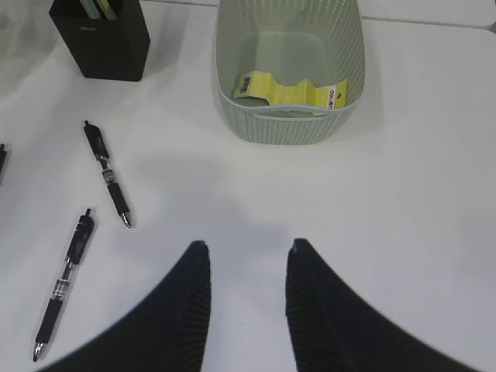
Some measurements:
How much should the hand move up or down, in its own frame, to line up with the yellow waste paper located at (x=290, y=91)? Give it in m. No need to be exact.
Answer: Down 0.03 m.
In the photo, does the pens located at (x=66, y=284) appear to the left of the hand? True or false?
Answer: True.
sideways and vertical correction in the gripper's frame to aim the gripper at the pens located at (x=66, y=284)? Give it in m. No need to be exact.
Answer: Left 0.17 m and down 0.18 m.
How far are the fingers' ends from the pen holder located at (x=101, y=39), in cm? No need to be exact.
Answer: ~38 cm.
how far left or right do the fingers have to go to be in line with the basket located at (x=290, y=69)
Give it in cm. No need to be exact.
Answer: Right 7 cm.
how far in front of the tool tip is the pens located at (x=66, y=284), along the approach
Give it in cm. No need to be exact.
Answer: ~20 cm.
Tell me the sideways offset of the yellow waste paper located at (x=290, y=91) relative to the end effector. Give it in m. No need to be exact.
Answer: Right 0.06 m.
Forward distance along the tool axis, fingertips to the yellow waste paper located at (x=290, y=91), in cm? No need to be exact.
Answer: ~37 cm.
